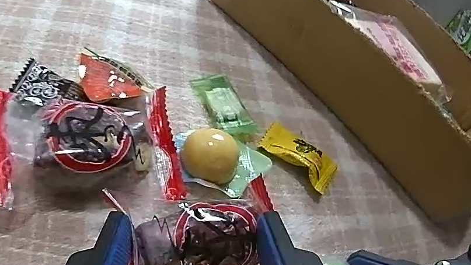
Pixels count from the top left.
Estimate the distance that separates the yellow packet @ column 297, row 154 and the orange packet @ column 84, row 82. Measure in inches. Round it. About 4 in
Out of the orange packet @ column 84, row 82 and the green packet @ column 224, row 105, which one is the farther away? The green packet
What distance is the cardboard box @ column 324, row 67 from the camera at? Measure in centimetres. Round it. About 22 cm
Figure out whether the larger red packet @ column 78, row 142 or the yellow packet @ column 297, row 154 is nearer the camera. The larger red packet
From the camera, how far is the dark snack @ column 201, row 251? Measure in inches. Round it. About 4 in
